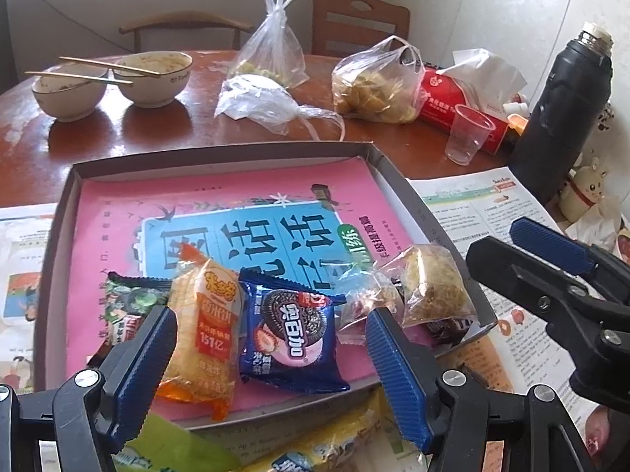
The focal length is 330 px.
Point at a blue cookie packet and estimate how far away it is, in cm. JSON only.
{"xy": [288, 349], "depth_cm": 18.2}
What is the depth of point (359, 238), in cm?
28.8
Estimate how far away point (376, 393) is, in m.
0.174
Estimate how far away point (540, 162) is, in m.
0.379
